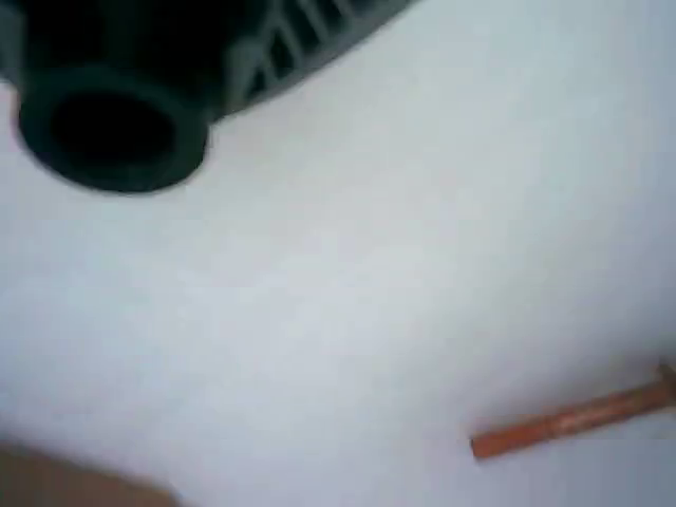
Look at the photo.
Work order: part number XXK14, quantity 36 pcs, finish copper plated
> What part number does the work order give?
The work order gives the part number XXK14.
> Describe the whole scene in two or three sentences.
A blurry view shows a mostly bare, whitish surface with a dark part that has a round opening at the top left. A reddish-brown rod with a wider end lies at the lower right, running up to the edge of the photo. Part of a brown object shows in the bottom left corner.
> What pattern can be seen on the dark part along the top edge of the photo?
It has a row of slanted ribs with dark gaps between them.
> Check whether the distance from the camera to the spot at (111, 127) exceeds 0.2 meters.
No
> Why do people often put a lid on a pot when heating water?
A lid keeps heat and steam in, so the water heats up faster.
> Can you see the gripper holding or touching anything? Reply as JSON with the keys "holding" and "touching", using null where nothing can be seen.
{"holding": null, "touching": null}
